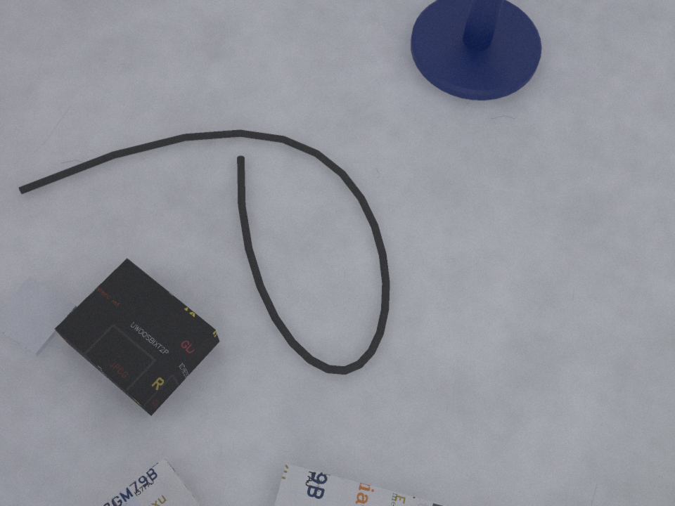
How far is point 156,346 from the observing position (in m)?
0.583

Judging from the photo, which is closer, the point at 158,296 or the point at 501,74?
the point at 158,296

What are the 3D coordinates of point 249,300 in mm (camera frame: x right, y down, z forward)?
(-70, 38, 632)

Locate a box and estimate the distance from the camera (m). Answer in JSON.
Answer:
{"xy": [138, 335], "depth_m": 0.586}

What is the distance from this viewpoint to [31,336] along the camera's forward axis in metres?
0.609

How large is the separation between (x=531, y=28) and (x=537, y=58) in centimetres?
3.5

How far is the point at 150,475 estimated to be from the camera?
542 millimetres

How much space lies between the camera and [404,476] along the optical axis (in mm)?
575

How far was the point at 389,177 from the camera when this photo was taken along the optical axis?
2.242ft

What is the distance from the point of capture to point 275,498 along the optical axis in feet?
1.859

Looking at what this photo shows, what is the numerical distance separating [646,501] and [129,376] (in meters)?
0.387

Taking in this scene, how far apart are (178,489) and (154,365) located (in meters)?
0.092

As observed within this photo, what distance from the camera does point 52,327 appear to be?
0.613 m

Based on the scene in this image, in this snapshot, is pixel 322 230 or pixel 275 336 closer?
pixel 275 336

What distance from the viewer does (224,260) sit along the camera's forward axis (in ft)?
2.121

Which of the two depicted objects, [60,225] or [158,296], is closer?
[158,296]

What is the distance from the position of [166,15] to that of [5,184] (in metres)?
0.224

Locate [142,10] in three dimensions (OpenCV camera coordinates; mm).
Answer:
(-188, -234, 758)
